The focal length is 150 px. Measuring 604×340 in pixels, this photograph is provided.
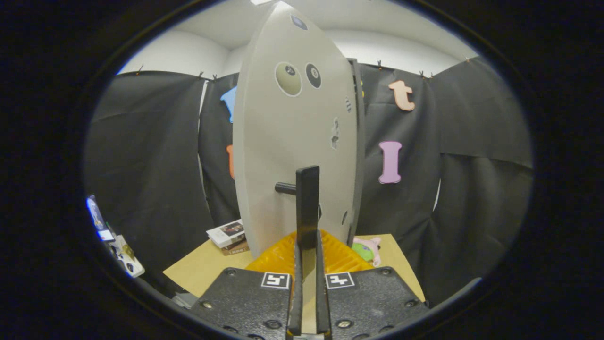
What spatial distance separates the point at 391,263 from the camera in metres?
0.531

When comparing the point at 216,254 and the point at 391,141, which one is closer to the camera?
the point at 216,254

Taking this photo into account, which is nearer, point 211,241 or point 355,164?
point 355,164

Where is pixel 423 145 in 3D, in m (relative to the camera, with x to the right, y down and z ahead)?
(0.795, -0.211, 0.793)

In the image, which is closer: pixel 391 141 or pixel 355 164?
pixel 355 164

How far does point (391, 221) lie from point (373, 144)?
2.124 feet

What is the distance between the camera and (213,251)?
2.009 feet

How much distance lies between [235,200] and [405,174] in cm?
120.4

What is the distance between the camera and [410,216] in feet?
2.934

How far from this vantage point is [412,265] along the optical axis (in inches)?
32.76

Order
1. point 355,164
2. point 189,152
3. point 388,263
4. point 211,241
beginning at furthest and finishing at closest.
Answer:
point 189,152
point 211,241
point 388,263
point 355,164

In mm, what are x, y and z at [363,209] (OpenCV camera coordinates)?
(379, 286, 942)

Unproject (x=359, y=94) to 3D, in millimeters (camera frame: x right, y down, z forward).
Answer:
(153, -257, 362)

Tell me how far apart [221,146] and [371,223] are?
126.2 centimetres

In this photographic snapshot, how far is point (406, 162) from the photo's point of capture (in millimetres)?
841

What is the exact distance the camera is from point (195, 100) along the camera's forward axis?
32.82 inches

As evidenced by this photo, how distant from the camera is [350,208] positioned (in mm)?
416

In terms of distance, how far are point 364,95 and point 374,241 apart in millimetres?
1020

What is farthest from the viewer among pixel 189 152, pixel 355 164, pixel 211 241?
pixel 189 152

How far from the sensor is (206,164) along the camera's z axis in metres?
0.980

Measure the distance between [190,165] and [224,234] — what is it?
65.5 cm

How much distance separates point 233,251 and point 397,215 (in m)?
1.096

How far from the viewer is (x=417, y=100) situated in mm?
734
